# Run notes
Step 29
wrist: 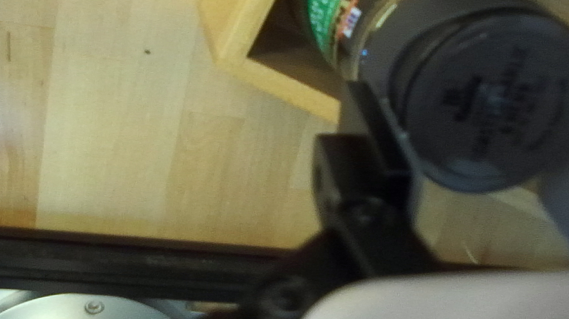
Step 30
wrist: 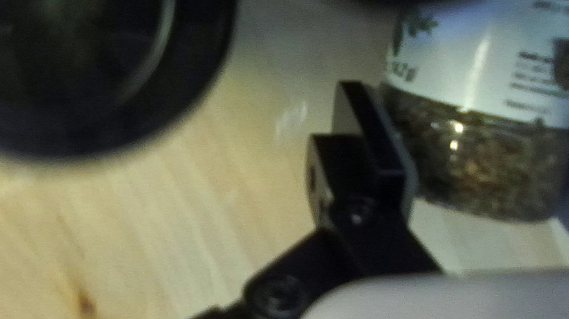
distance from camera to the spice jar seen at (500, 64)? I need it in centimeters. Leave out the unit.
13.7

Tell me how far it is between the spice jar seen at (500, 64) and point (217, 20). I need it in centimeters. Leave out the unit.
7.7

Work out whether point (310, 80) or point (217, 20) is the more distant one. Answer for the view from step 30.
point (310, 80)

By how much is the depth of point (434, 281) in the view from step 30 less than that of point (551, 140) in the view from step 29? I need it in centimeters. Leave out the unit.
5.0

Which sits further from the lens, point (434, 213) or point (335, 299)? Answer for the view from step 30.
point (434, 213)

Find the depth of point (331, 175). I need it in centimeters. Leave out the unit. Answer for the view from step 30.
14.2

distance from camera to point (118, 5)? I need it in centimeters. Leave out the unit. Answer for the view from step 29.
26.0

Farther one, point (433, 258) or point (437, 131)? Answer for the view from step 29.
point (437, 131)

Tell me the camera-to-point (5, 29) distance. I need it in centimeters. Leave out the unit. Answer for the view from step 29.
25.4

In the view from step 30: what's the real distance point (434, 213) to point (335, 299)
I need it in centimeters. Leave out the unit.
12.0

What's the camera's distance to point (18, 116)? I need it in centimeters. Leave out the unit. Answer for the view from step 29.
27.3

